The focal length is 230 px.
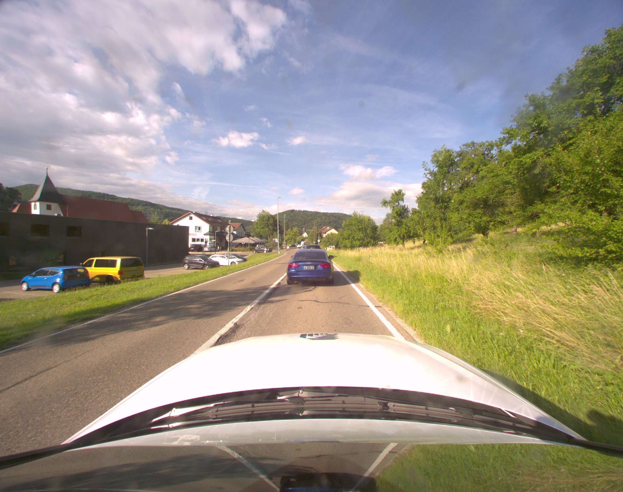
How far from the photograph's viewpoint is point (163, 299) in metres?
6.74

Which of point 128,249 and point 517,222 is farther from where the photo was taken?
point 128,249

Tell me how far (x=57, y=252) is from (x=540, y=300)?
33.9 m

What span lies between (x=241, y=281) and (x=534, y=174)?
14.5 meters

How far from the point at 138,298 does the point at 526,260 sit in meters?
11.7

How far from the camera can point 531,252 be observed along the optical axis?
305 inches

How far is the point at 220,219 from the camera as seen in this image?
77.6m

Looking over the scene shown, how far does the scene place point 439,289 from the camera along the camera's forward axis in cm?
681

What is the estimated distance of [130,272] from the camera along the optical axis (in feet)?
54.9

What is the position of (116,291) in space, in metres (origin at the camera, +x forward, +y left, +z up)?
(9.87, 8.44, -1.94)

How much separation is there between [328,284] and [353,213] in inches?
1167

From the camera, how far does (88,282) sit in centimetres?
1499

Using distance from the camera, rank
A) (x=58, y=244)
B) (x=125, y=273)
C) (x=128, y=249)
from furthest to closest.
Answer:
1. (x=128, y=249)
2. (x=58, y=244)
3. (x=125, y=273)

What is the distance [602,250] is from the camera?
504 cm

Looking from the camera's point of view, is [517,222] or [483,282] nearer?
[483,282]

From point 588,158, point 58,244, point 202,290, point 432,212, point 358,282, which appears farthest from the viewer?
point 58,244

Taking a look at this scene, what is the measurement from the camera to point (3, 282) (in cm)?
1755

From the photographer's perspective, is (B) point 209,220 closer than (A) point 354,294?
No

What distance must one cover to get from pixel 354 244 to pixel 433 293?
28548 millimetres

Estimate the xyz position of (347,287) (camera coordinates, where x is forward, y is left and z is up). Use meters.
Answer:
(8.31, -1.14, -1.50)

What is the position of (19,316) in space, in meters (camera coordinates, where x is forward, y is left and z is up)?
(6.36, 8.09, -1.94)

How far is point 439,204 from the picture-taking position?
46.0ft

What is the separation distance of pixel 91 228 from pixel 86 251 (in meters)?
2.59
